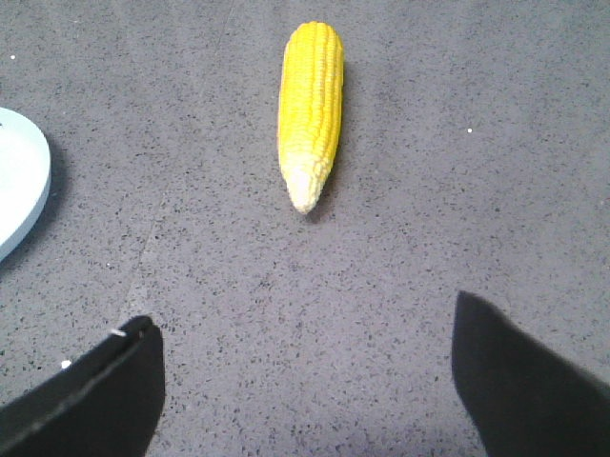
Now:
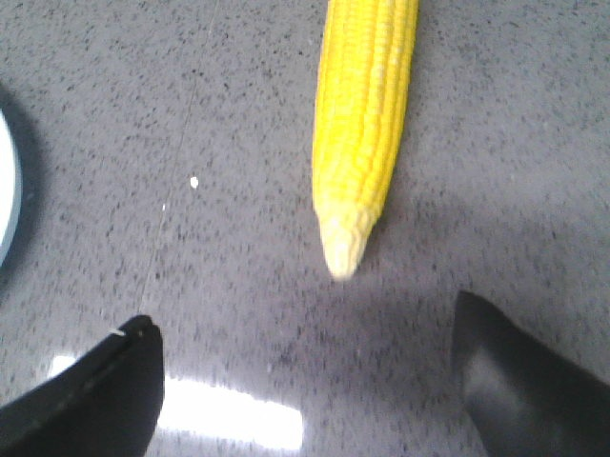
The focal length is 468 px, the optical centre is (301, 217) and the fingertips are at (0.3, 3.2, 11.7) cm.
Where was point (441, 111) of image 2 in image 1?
[369, 127]
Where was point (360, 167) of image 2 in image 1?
[312, 132]
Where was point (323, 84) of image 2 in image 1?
[282, 96]
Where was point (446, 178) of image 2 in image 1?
[378, 163]
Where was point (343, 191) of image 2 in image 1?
[301, 148]
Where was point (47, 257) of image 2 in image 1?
[64, 231]
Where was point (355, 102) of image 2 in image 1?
[305, 99]
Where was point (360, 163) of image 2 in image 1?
[311, 130]
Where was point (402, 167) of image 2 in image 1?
[346, 159]
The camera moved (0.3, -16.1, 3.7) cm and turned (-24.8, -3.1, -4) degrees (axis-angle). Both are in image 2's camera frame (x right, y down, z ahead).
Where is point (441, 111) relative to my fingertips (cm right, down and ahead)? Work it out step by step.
Match in image 1: (369, 127)
Lens distortion: small
Without the rotation = (369, 127) rotated by (24.8, 3.1, 4) degrees = (428, -114)
Disparity in y = -114 - 111 = -225 px
Pixels from centre = -114 - 217 = -331 px
Depth = (focal length × move down - pixels from centre × move ahead) / disparity = (468 × (-16.1) - (-331) × 3.7) / (-225) = (-7534.8 - (-1224.7)) / (-225) = -6310.1 / (-225) = 28.0 cm
Right of the camera = (x - centre x) × depth / focal length = (441 - 301) × 28.0 / 468 = 8.4 cm
Down from the camera = (y - centre y) × depth / focal length = (111 - 217) × 28.0 / 468 = -6.3 cm
From the fingertips = (right, down, depth) - fingertips = (8.4, -6.3, 28.0) - (0.3, 3.2, 11.7) = (8.1, -9.5, 16.3) cm
Between the fingers? no
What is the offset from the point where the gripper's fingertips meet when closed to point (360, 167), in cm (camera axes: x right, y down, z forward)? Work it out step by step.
Match in image 1: (312, 132)
Lens distortion: small
Without the rotation = (312, 132) rotated by (24.8, 3.1, 4) degrees = (358, -110)
Disparity in y = -110 - 167 = -277 px
Pixels from centre = -110 - 217 = -327 px
Depth = (focal length × move down - pixels from centre × move ahead) / disparity = (468 × (-16.1) - (-327) × 3.7) / (-277) = (-7534.8 - (-1209.9)) / (-277) = -6324.9 / (-277) = 22.8 cm
Right of the camera = (x - centre x) × depth / focal length = (360 - 301) × 22.8 / 468 = 2.9 cm
Down from the camera = (y - centre y) × depth / focal length = (167 - 217) × 22.8 / 468 = -2.4 cm
From the fingertips = (right, down, depth) - fingertips = (2.9, -2.4, 22.8) - (0.3, 3.2, 11.7) = (2.6, -5.6, 11.1) cm
Between the fingers? no
